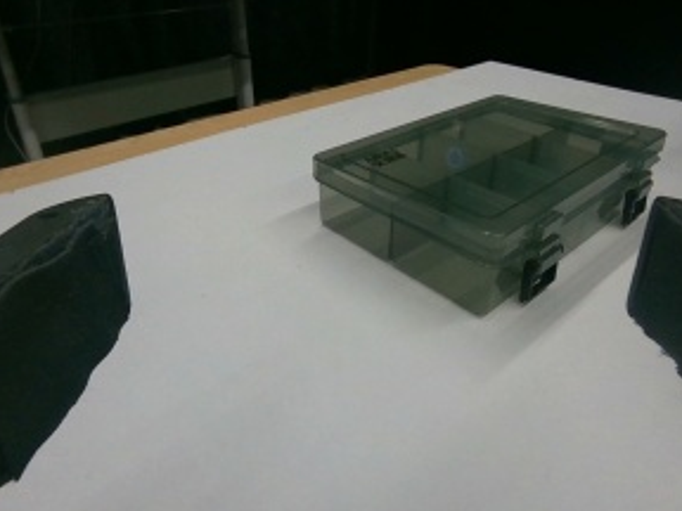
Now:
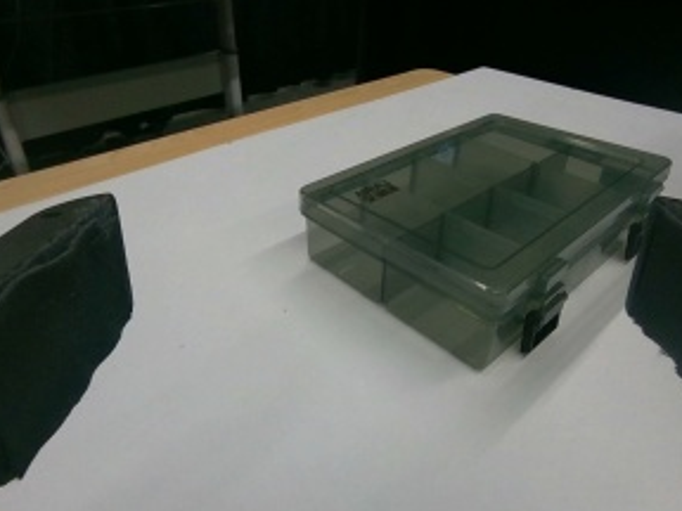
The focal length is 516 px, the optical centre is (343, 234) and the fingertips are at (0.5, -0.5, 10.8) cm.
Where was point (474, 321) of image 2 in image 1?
[477, 271]
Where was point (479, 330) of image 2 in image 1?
[481, 282]
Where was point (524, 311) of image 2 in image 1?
[522, 260]
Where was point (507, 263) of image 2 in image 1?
[507, 213]
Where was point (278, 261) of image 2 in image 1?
[291, 226]
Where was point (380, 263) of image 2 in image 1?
[388, 220]
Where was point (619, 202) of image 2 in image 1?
[613, 166]
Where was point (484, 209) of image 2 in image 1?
[487, 174]
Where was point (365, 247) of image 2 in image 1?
[375, 205]
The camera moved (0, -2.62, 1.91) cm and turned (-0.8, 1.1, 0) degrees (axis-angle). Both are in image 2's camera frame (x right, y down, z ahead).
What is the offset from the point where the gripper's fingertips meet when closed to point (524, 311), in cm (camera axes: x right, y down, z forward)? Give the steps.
Match in image 1: (522, 260)
Lens distortion: small
With the camera's turn undone = (522, 260) rotated by (0.8, -1.1, 0) degrees = (511, 253)
Disparity in y = 253 - 311 = -58 px
Pixels from centre = 253 - 234 = 19 px
Depth = (focal length * move down - pixels from centre * move ahead) / disparity = (516 * (-2.62) - 19 * 1.91) / (-58) = (-1351.92 - 36.29) / (-58) = -1388.21 / (-58) = 23.9 cm
Right of the camera = (x - centre x) * depth / focal length = (524 - 343) * 23.9 / 516 = 8.4 cm
Down from the camera = (y - centre y) * depth / focal length = (311 - 234) * 23.9 / 516 = 3.6 cm
From the fingertips = (right, down, depth) - fingertips = (8.4, 3.6, 23.9) - (0.5, -0.5, 10.8) = (7.9, 4.1, 13.1) cm
Would the fingertips close on that exact spot? no
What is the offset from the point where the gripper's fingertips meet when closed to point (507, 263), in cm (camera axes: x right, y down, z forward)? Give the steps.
Match in image 1: (507, 213)
Lens distortion: small
With the camera's turn undone = (507, 213) rotated by (0.8, -1.1, 0) degrees = (496, 206)
Disparity in y = 206 - 263 = -57 px
Pixels from centre = 206 - 234 = -28 px
Depth = (focal length * move down - pixels from centre * move ahead) / disparity = (516 * (-2.62) - (-28) * 1.91) / (-57) = (-1351.92 - (-53.48)) / (-57) = -1298.44 / (-57) = 22.8 cm
Right of the camera = (x - centre x) * depth / focal length = (507 - 343) * 22.8 / 516 = 7.2 cm
Down from the camera = (y - centre y) * depth / focal length = (263 - 234) * 22.8 / 516 = 1.3 cm
From the fingertips = (right, down, depth) - fingertips = (7.2, 1.3, 22.8) - (0.5, -0.5, 10.8) = (6.7, 1.8, 12.0) cm
Would the fingertips close on that exact spot? no
